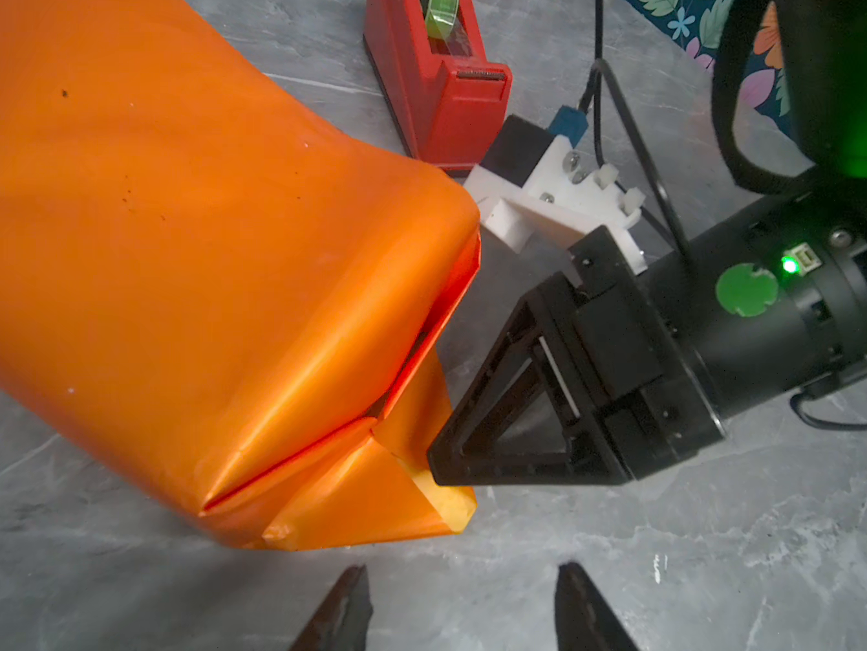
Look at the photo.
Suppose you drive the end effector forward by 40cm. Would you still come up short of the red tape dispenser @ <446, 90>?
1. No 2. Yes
1. No
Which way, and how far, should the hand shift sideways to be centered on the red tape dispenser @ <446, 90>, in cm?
1.5cm to the left
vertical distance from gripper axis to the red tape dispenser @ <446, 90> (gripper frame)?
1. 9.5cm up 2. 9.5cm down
1. 9.5cm up
